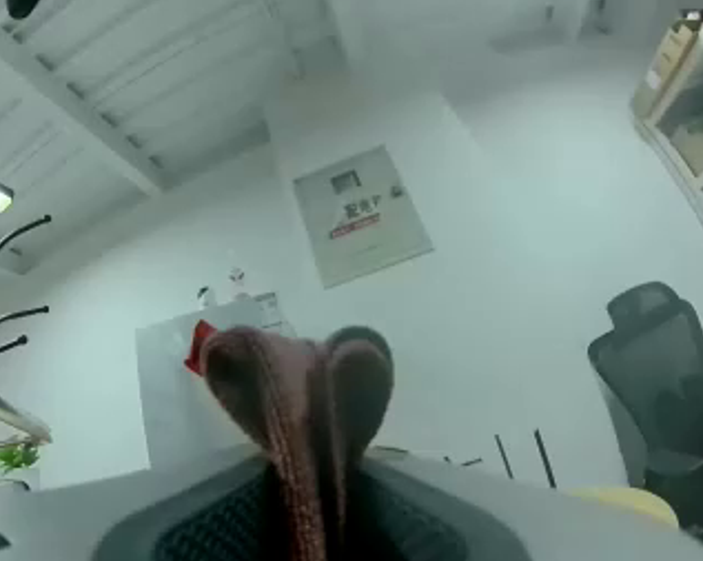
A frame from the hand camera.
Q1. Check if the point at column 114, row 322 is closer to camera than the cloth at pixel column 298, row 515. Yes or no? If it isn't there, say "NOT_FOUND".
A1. No.

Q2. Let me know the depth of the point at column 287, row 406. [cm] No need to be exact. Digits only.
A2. 9

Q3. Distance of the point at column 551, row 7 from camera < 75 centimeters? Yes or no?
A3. No.

